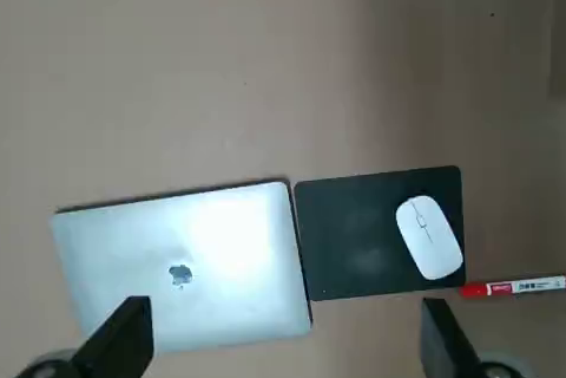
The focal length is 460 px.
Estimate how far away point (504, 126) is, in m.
0.557
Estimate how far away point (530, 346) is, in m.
0.614
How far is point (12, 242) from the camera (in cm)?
58.8
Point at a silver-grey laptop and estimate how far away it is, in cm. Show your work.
Location: (214, 255)
Edges: (70, 289), (299, 256)
Size in pixels = sqrt((299 - 70)**2 + (289 - 256)**2) = 231 px
Real size ~ 30.3 cm
Depth = focal length * real size / size in pixels = 460 * 30.3 / 231 = 60.3 cm
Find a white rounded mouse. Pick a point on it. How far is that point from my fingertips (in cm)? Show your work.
Where the fingertips would meet: pixel (290, 304), depth ~ 15.6 cm
White rounded mouse: pixel (432, 242), depth ~ 56.0 cm
Forward = object depth - fingertip depth = 56.0 - 15.6 = 40.4 cm
Right of the fingertips ~ 15.2 cm
Down from the fingertips ~ 5.6 cm
Straight-line distance = sqrt(forward**2 + right**2 + down**2) = sqrt(40.4**2 + 15.2**2 + 5.6**2) = 43.5 cm
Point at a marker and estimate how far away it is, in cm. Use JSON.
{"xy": [560, 281], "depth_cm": 58.7}
